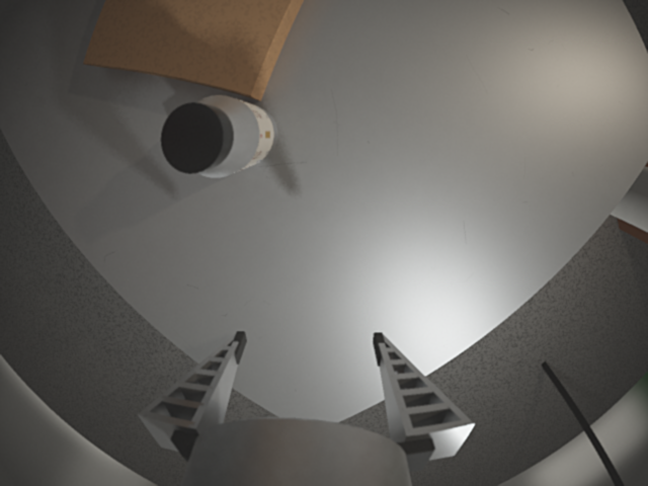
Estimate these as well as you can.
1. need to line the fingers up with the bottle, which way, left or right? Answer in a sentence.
Pretty sure it's left.
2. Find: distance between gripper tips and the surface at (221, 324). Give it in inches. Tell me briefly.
4.8 in, roughly.
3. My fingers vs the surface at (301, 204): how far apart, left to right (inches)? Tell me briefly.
Just about 0.3 in left.
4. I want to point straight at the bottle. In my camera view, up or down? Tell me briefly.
Up from the camera's view.
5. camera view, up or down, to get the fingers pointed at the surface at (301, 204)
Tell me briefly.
In the picture, up.
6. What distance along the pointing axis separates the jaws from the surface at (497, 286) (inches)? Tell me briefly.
Roughly 2.6 in.
